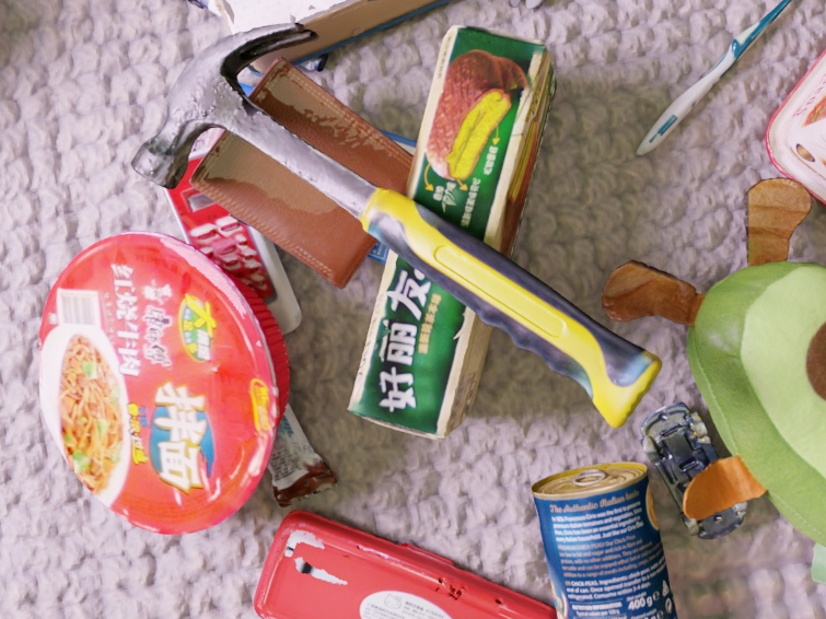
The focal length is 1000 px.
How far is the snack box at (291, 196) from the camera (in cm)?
68.5
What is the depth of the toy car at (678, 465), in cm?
64.9
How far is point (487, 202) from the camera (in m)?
0.598
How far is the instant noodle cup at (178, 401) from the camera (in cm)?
64.9
